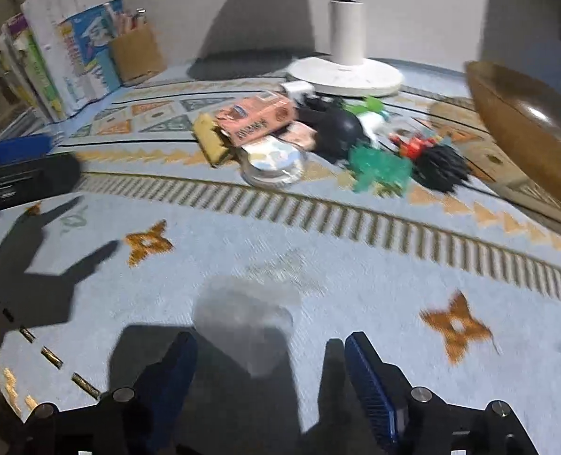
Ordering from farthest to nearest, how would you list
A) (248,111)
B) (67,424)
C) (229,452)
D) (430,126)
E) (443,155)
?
(430,126) → (248,111) → (443,155) → (229,452) → (67,424)

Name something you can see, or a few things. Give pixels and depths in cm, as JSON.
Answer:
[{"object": "lamp", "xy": [346, 71], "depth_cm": 33.9}, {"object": "patterned mat", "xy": [358, 268], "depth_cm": 15.6}, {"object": "pencil holder", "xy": [135, 52], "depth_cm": 44.3}, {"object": "small cup", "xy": [248, 329], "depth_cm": 13.8}]

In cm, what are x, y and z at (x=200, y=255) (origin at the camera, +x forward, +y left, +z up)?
(17.2, 4.9, -1.7)

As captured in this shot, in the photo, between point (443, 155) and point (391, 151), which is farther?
point (391, 151)

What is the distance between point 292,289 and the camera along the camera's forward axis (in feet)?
0.50

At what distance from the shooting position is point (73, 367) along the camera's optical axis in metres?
0.12

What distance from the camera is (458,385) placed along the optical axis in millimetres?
105

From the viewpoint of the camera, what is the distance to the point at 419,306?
13.7cm

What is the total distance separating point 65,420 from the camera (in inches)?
2.01

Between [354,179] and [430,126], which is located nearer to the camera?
[354,179]

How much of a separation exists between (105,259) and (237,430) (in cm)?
14.7

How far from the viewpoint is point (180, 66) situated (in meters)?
0.51

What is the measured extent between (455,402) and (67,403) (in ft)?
0.68

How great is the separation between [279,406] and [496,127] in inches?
10.43

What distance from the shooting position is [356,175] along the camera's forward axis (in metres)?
0.21

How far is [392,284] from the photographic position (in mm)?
147

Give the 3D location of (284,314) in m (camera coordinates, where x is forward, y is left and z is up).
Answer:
(0.142, -0.002, -0.044)

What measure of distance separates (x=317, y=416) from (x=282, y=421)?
0.02 meters
